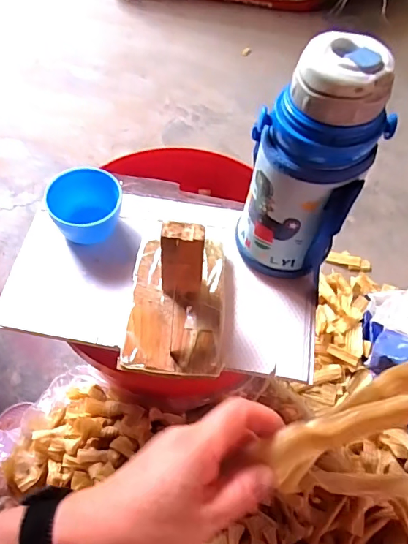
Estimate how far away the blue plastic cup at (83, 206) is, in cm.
46.2
